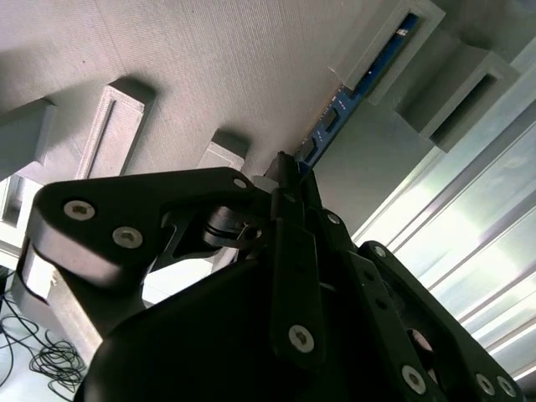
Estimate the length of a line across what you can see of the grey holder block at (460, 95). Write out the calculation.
Actual size ≈ 2.4 cm
Edge pixels: (438, 74), (482, 116)
Size in the image = √((482 − 438)² + (116 − 74)²) = 61 px
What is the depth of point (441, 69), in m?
0.133
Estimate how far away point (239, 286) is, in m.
0.079
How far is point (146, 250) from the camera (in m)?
0.074
